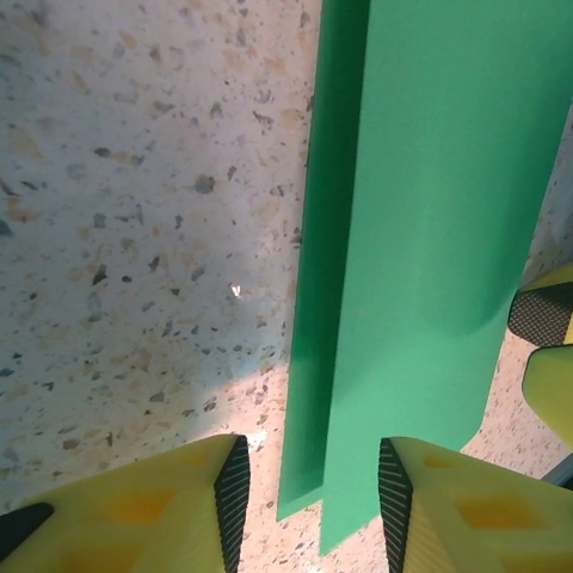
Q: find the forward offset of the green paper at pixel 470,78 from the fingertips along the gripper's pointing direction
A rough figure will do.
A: Something like 5 cm.
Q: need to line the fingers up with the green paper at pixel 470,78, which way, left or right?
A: The answer is right.
